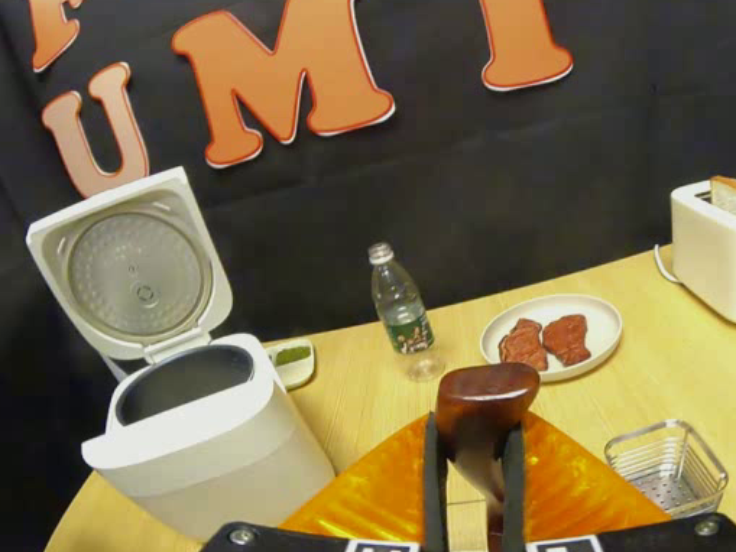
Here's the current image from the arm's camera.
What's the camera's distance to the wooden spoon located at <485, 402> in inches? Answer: 4.6 inches
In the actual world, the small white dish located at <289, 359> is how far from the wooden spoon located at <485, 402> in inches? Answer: 29.0 inches
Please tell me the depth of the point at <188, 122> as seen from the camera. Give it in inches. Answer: 30.6 inches
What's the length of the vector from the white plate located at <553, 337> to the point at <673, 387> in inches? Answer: 7.8 inches
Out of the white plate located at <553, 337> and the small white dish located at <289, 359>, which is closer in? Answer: The white plate
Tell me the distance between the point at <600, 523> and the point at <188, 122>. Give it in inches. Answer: 34.7 inches
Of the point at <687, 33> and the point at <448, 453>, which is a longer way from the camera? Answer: The point at <687, 33>
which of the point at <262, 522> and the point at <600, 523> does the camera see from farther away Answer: The point at <262, 522>
